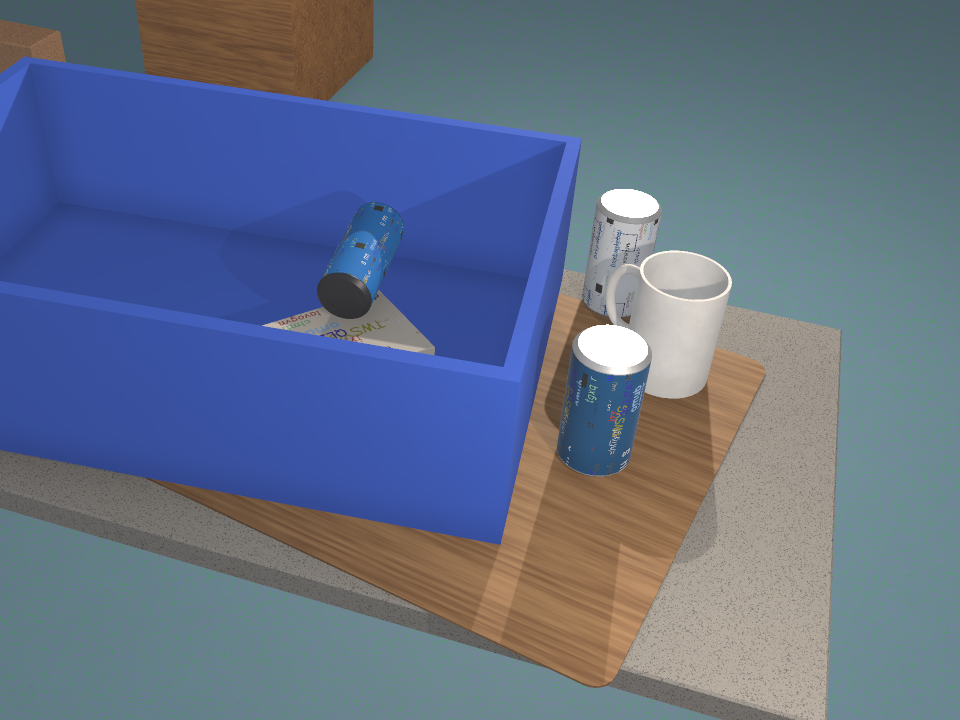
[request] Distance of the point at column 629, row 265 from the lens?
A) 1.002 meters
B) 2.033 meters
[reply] A
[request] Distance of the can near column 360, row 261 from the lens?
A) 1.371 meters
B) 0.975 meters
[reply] B
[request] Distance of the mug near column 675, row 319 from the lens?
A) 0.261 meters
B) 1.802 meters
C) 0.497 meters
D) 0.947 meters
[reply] D
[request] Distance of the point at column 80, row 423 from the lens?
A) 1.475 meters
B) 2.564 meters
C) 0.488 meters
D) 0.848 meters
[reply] D
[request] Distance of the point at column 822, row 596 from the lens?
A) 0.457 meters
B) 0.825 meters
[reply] B
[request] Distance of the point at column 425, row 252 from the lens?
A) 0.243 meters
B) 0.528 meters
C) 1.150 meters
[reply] C
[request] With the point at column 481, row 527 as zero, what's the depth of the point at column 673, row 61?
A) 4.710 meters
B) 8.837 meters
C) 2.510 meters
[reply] C
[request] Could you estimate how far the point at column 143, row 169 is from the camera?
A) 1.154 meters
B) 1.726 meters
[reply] A
